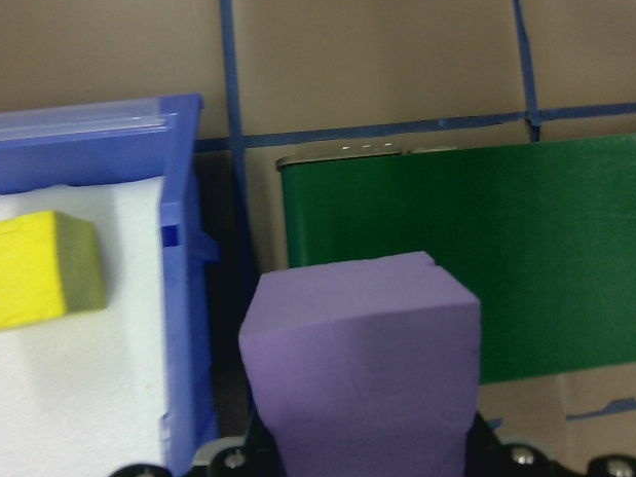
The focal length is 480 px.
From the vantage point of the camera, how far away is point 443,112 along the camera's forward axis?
38.4 centimetres

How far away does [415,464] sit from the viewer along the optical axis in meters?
0.126

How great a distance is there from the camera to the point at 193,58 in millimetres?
378

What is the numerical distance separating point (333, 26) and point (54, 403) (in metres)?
0.345

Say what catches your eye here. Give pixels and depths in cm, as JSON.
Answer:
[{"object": "purple block", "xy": [366, 373], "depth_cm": 12.0}]

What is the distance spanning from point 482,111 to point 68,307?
1.083 feet

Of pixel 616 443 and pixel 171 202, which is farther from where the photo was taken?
pixel 616 443

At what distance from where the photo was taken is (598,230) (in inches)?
12.37

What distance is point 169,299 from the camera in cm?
22.7

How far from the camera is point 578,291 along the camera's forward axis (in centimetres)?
31.0

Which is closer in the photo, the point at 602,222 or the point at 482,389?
the point at 602,222

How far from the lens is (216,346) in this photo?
35.6cm

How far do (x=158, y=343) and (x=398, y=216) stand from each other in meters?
0.183

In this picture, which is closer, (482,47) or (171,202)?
(171,202)

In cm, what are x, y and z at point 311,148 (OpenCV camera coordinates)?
(-0.5, -7.1, 37.6)

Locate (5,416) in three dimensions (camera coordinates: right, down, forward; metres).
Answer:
(-0.204, 0.117, 0.312)

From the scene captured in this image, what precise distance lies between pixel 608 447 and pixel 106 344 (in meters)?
0.381

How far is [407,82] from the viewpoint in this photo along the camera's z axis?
385mm
